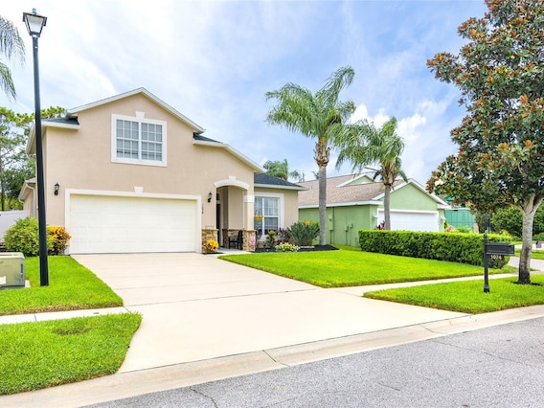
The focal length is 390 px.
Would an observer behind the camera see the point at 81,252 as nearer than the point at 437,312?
No

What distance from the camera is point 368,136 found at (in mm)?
18582

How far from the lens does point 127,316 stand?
19.6 feet

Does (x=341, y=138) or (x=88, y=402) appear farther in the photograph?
(x=341, y=138)

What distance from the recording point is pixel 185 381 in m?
4.01

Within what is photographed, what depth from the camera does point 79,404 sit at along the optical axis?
3452 millimetres

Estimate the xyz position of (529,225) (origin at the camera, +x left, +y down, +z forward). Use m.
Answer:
(-6.36, 0.53, 9.61)

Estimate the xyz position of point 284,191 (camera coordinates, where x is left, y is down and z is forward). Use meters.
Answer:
(-0.68, -0.68, 20.43)

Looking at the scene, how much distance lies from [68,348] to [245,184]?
13.4m

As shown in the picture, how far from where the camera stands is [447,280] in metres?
10.8

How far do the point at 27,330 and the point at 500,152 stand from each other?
30.0 ft

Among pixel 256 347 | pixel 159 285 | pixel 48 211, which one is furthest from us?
pixel 48 211

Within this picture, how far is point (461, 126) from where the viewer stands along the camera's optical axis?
1006 centimetres

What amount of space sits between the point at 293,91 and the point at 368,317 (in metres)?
14.2

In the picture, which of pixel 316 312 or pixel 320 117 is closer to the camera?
pixel 316 312

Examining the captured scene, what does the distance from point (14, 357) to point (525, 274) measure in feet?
35.1

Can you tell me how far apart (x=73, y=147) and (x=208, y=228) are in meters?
6.03

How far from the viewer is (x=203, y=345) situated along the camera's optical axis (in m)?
4.95

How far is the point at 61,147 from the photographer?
14107mm

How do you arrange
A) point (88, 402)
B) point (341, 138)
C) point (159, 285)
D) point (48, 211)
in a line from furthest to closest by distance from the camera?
point (341, 138) > point (48, 211) > point (159, 285) > point (88, 402)

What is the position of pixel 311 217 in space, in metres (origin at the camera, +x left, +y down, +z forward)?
(-2.65, 0.92, 25.79)

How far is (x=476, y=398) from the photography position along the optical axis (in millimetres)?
3642

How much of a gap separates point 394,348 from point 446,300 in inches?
120
